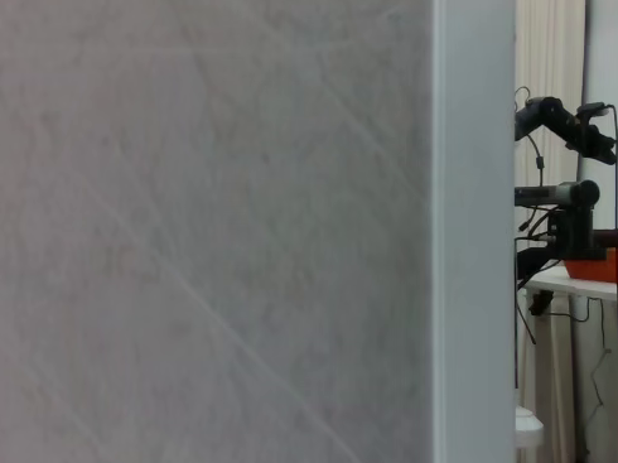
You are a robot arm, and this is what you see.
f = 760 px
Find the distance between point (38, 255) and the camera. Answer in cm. 44.9
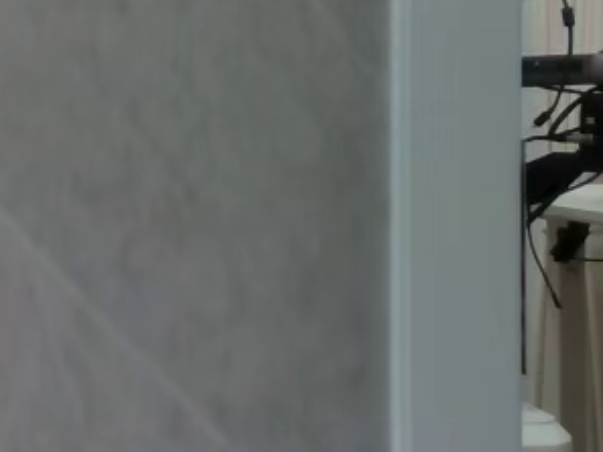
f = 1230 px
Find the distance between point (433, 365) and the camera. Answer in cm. 53.4
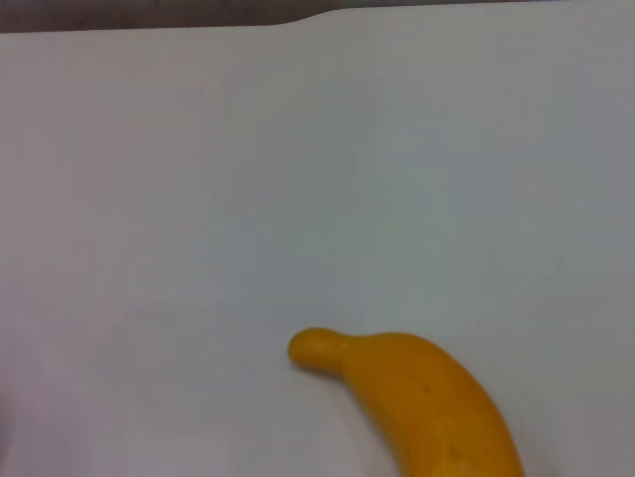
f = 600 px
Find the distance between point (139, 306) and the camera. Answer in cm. 28.9
